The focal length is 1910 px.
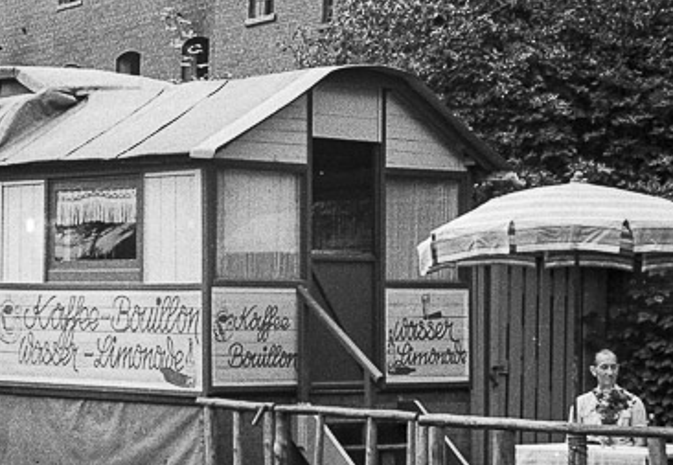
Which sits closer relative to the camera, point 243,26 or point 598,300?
point 598,300

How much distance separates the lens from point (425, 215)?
17.0m

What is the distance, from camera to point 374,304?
1649 cm

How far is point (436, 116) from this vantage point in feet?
55.3

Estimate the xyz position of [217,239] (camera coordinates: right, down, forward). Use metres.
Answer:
(-0.93, 0.06, 15.05)

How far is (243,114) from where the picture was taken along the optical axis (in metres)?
15.3

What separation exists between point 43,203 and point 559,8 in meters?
9.49

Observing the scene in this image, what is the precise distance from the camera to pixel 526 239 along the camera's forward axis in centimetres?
1413

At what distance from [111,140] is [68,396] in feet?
7.20

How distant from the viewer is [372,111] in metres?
16.4

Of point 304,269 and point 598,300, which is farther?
point 598,300

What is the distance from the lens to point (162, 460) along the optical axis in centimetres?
1529

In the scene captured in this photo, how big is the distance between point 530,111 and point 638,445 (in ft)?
31.5

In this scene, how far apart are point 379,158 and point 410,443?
12.5 ft

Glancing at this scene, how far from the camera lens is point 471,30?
77.0ft

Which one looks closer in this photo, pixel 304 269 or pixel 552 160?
pixel 304 269

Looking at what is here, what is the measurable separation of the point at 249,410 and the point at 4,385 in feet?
9.97

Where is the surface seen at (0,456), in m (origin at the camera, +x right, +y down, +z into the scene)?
(-2.95, 1.98, 16.65)

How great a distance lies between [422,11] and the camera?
24311 mm

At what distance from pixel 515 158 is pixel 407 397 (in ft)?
22.7

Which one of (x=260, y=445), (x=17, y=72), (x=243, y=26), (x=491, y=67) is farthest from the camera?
(x=243, y=26)

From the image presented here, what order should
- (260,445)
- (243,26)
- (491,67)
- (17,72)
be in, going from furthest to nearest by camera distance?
(243,26)
(491,67)
(17,72)
(260,445)

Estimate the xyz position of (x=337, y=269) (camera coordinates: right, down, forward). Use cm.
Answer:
(1, 31, 1629)
